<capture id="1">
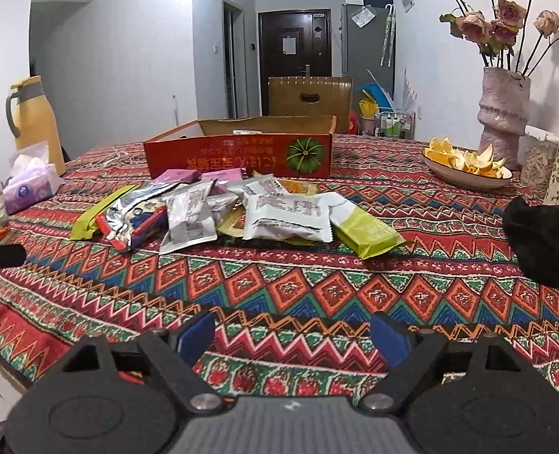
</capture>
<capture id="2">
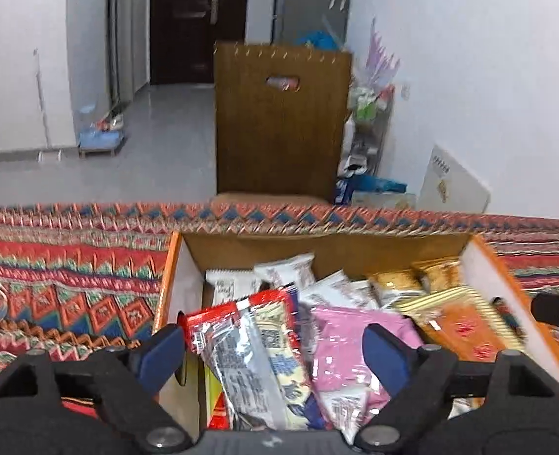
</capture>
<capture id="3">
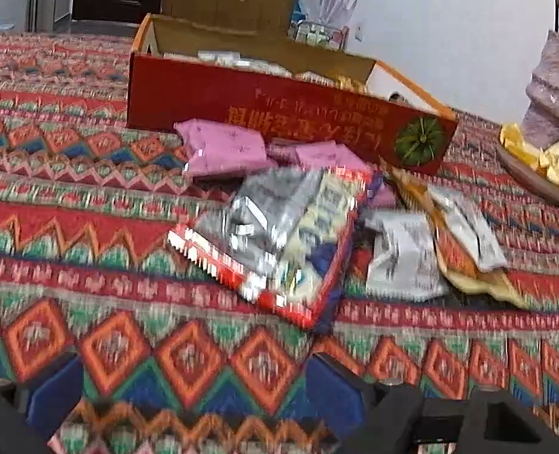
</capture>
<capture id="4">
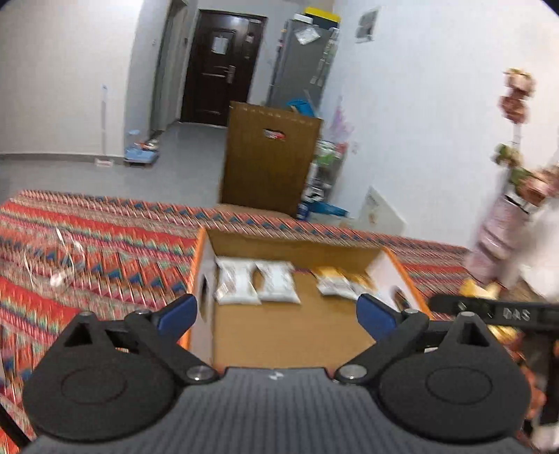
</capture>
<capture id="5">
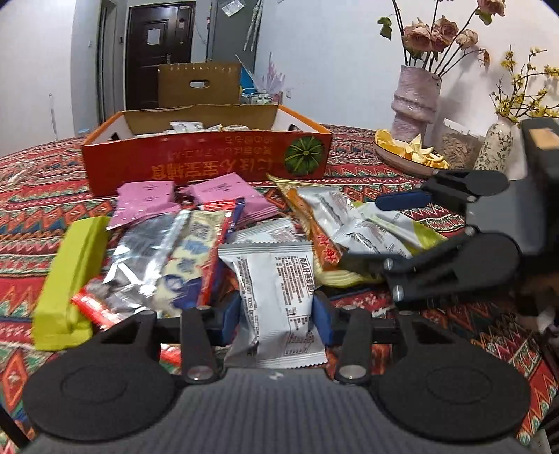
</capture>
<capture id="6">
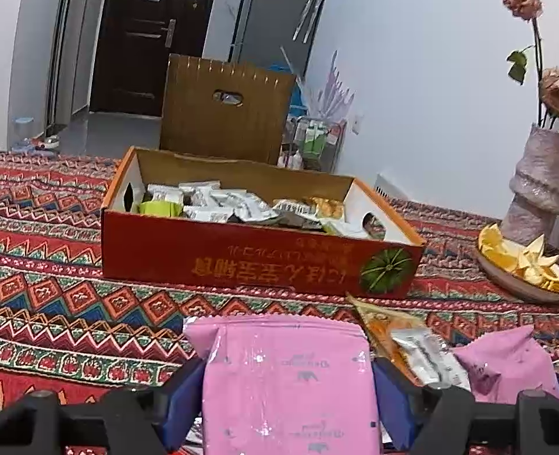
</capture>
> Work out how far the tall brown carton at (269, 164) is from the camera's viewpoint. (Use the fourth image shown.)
42.1 in.
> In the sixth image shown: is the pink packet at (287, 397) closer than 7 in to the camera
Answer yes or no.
Yes.
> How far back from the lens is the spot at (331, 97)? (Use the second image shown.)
39.1 in.
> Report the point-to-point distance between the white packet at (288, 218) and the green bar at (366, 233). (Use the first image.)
2.9 in.
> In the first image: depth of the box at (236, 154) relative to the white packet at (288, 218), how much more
6.6 in.
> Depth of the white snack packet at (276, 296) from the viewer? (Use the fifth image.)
5.5 in.
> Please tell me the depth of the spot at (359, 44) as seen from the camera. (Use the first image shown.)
99.2 in.
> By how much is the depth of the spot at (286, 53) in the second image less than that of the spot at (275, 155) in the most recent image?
14.4 in.
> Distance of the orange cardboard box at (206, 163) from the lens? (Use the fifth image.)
11.7 in.
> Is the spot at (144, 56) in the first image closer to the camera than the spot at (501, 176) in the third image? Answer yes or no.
No.
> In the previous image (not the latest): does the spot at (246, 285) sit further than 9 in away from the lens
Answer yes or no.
No.
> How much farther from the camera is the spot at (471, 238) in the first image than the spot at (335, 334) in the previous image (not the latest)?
6.9 in.
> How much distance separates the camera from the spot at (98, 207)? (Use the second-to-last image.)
9.9 in.
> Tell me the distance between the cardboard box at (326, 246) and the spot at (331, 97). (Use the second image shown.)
29.5 in.
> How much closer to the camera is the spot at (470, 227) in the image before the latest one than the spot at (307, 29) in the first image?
148.9 in.
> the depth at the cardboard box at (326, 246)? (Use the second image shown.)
14.1 in.
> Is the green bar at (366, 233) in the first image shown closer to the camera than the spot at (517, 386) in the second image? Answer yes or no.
No.
